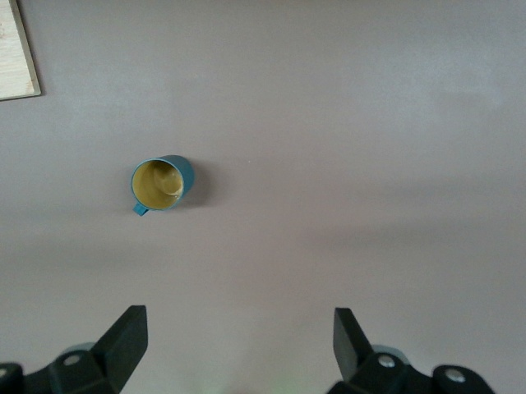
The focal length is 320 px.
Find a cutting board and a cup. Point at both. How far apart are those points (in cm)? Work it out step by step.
Cutting board: pixel (19, 82), depth ≈ 52.6 cm
Cup: pixel (161, 180), depth ≈ 57.4 cm
Offset in the image plane ≈ 27.5 cm
Depth offset = 57.4 - 52.6 = 4.8 cm
Distance = √(offset in the image plane² + depth offset²) = √(27.5² + 4.8²) = 27.9 cm
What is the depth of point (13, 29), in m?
0.507
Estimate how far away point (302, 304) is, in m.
0.633
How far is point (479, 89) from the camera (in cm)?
54.4
